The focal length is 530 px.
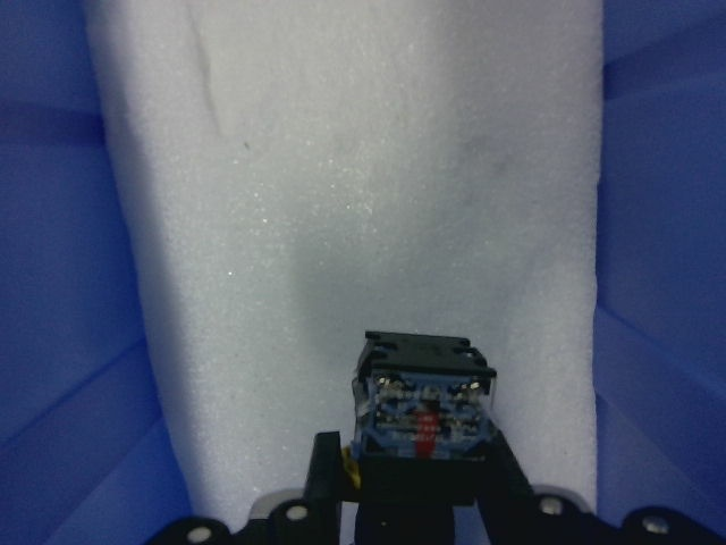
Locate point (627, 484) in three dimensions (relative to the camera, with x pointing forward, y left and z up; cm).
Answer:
(18.0, -9.0, -7.2)

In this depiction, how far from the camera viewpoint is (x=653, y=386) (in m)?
0.155

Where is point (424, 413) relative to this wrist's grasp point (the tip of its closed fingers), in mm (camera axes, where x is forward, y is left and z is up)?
(-24, -3, 21)

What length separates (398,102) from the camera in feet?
0.580

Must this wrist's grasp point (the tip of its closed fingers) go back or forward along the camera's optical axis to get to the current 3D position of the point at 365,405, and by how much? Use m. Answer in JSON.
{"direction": "back", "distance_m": 0.020}

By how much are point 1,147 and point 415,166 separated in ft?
0.396

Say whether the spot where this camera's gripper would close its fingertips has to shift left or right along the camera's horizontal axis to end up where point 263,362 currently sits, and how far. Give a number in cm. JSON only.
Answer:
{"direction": "left", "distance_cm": 5.1}

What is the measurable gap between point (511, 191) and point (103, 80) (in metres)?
0.144

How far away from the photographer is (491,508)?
13.3 cm

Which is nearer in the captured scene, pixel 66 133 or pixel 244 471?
pixel 66 133

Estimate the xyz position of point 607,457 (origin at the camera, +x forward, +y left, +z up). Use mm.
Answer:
(194, -89, -67)

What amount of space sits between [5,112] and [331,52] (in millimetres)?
97

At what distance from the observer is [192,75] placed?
0.580ft

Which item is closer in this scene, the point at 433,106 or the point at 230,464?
the point at 433,106

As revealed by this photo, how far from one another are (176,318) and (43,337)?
0.167 feet

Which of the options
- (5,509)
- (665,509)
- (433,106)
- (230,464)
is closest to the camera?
(665,509)

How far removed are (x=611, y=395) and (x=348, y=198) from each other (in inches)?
4.51

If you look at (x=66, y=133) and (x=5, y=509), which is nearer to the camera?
(x=5, y=509)

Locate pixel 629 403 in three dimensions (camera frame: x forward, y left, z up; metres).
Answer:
(0.171, -0.086, -0.042)

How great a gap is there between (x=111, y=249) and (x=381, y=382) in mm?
109

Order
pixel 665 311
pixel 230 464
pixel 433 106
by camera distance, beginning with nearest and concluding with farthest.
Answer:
pixel 665 311 < pixel 433 106 < pixel 230 464

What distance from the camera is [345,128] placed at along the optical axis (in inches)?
7.04

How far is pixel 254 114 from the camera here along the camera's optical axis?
17.9cm

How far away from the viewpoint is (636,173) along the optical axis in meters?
0.157

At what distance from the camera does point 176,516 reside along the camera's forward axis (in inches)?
8.23

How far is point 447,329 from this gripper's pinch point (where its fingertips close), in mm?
52

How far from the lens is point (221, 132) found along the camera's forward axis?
0.592 ft
